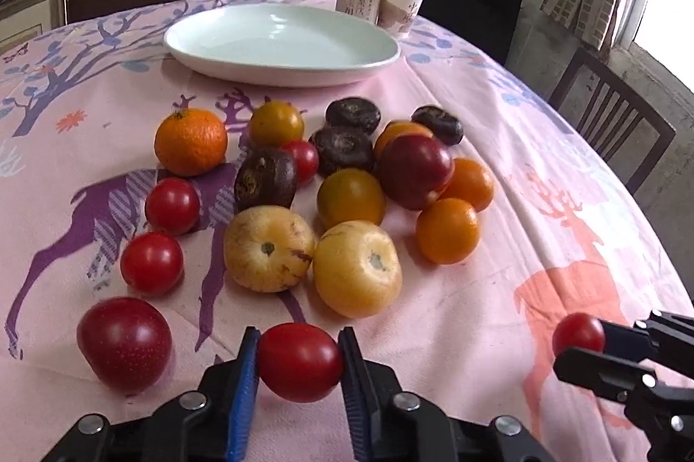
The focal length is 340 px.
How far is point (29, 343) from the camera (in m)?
0.127
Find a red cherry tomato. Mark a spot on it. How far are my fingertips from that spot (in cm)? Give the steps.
Where the fingertips would meet: at (297, 343), depth ~ 13.1 cm
Red cherry tomato: at (299, 362), depth ~ 10.4 cm
Forward = object depth - fingertip depth = 10.4 - 13.1 = -2.7 cm
Right of the fingertips ~ 0.1 cm
Down from the fingertips ~ -0.1 cm
Distance = sqrt(forward**2 + right**2 + down**2) = sqrt((-2.7)**2 + 0.1**2 + (-0.1)**2) = 2.7 cm
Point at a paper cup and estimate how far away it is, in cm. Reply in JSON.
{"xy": [402, 7], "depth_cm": 38.5}
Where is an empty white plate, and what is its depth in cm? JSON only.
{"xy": [280, 43], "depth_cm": 34.3}
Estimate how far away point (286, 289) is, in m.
0.163
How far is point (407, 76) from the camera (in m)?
0.332
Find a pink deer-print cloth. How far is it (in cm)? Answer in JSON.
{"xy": [495, 277], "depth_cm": 17.8}
